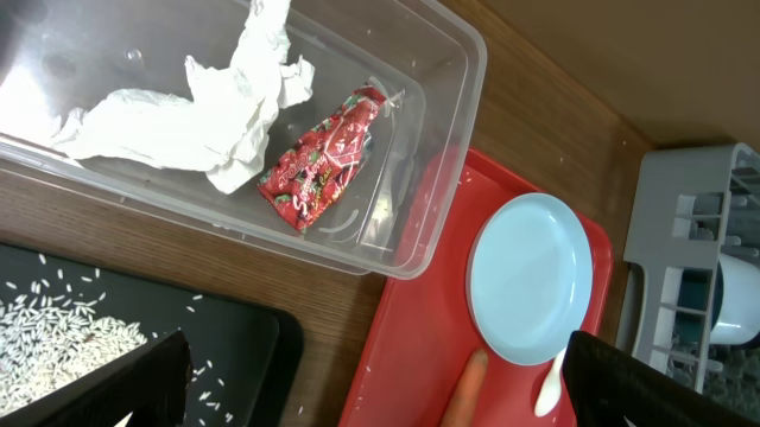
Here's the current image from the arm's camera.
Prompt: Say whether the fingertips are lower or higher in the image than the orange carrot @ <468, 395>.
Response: Higher.

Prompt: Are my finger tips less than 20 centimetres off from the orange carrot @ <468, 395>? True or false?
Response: False.

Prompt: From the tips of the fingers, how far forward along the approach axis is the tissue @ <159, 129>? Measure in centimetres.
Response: 17.5 centimetres.

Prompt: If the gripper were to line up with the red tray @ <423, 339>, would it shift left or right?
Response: Right.

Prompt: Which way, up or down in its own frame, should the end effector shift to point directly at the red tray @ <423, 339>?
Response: Down.

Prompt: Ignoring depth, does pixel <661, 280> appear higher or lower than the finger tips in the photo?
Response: Higher.

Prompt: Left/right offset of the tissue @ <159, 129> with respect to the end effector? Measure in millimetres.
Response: 142 millimetres left.

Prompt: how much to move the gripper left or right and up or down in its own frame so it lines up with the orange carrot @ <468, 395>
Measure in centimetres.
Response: 8.8 centimetres right, 25.8 centimetres down.

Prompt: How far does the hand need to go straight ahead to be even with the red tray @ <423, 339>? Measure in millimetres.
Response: 210 millimetres.

